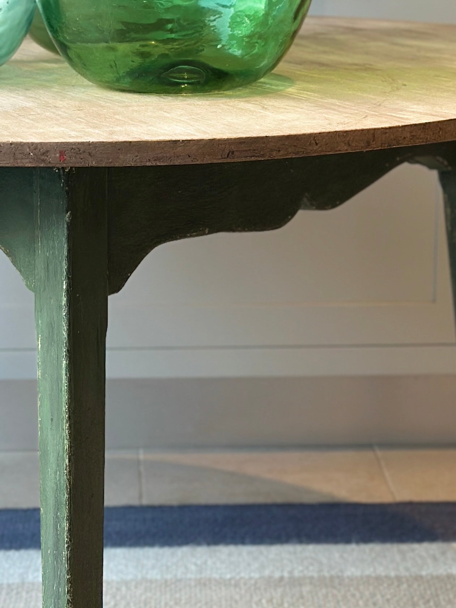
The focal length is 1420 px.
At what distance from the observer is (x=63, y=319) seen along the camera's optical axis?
42.5 inches

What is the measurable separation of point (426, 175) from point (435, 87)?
1.03 m

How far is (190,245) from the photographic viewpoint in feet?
7.33

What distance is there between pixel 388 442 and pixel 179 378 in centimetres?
37

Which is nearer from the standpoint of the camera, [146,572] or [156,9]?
[156,9]

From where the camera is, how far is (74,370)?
1095 millimetres

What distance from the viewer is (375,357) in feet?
7.50

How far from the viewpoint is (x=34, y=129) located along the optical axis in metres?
0.99

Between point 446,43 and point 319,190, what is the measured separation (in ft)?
1.11

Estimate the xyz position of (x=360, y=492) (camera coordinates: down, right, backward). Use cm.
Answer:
(29, 20, -220)

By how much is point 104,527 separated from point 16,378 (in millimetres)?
559

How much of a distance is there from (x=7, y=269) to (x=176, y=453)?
432 millimetres

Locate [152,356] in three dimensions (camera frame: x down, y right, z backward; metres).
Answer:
(0.08, -0.12, -2.26)

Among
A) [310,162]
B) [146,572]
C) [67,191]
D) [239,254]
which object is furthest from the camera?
[239,254]

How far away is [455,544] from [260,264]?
0.54 meters

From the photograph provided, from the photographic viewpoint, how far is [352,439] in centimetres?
241

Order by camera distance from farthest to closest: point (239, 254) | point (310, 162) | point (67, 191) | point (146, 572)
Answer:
point (239, 254)
point (146, 572)
point (310, 162)
point (67, 191)

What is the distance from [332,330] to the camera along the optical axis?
89.3 inches

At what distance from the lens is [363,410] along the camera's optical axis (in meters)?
2.41

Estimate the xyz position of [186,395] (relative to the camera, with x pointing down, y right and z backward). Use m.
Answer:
(0.15, -0.07, -2.38)

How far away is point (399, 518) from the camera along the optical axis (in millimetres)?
2082

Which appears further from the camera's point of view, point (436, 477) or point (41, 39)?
point (436, 477)

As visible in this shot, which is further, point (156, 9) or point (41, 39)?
point (41, 39)
